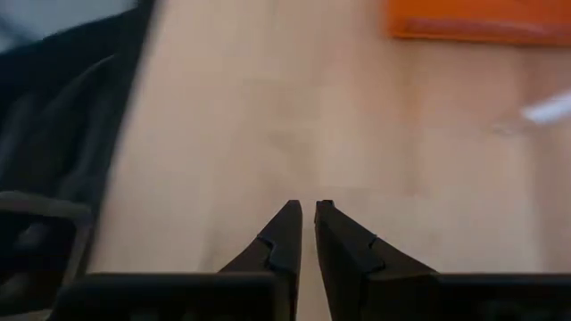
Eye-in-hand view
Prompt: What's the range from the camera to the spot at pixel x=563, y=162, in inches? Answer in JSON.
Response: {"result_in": 4.8}

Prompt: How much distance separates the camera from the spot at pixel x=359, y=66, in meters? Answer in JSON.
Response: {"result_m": 0.147}

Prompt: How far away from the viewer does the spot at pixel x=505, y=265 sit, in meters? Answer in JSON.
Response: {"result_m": 0.114}

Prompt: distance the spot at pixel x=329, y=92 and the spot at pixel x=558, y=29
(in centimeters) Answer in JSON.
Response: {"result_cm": 10.2}

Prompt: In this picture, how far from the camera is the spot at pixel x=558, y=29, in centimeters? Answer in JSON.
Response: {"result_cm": 12.6}

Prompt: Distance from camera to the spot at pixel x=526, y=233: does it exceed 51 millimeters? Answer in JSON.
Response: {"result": true}

